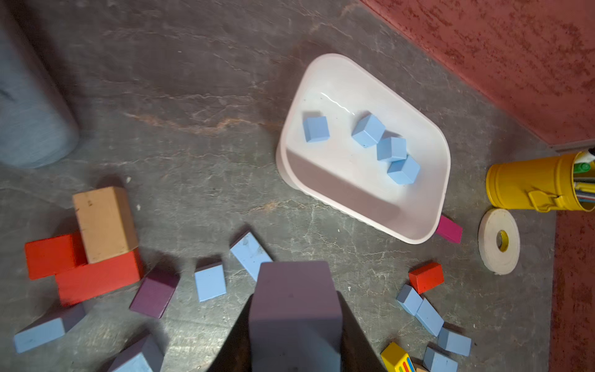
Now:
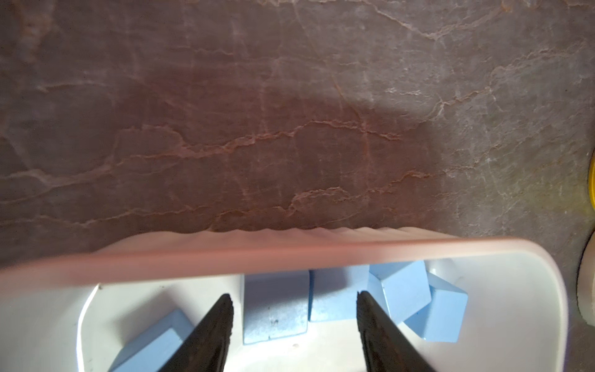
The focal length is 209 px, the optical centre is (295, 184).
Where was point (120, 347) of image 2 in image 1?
[302, 120]
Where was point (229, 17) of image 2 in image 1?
[358, 47]
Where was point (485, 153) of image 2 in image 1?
hidden
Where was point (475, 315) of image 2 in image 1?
[422, 176]
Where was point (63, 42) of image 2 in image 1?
[318, 33]
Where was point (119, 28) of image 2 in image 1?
[331, 37]
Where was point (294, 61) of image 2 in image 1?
[373, 68]
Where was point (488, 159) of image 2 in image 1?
hidden
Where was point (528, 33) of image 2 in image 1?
[458, 101]
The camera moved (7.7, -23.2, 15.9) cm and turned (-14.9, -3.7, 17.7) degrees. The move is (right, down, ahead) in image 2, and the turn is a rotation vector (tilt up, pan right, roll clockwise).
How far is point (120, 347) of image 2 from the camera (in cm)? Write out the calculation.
In image 1: (302, 120)
Lens distortion: small, but non-square pixels can throw off triangulation
Depth by eye ≈ 10.3 cm
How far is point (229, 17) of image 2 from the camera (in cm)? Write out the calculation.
In image 1: (358, 47)
Lens distortion: small, but non-square pixels can throw off triangulation
Depth by eye ≈ 11.1 cm
